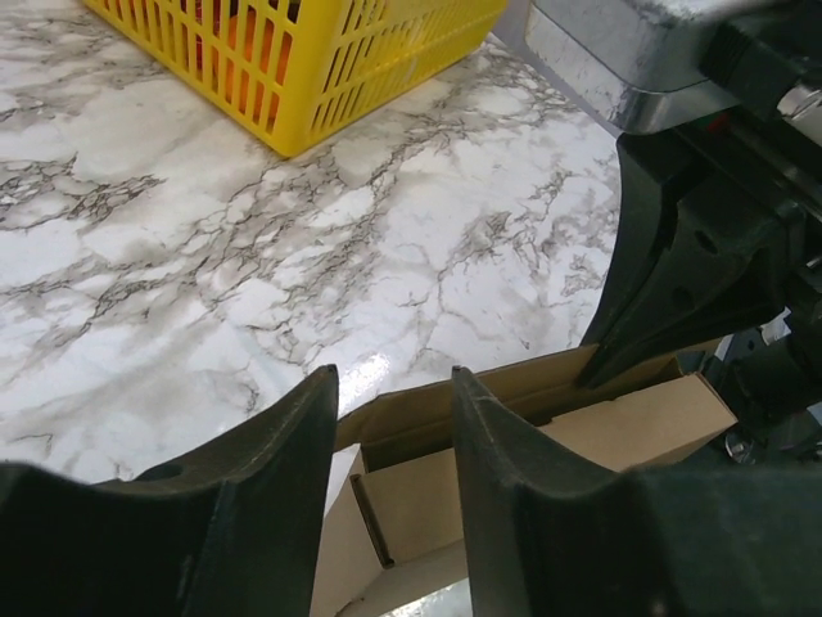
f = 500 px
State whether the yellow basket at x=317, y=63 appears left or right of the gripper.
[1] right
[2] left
2
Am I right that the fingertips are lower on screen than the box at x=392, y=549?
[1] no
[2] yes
1
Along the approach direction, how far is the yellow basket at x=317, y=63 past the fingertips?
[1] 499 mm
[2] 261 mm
2
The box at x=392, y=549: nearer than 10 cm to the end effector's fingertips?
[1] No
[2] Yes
2
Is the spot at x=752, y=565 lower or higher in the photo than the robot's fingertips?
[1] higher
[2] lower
2
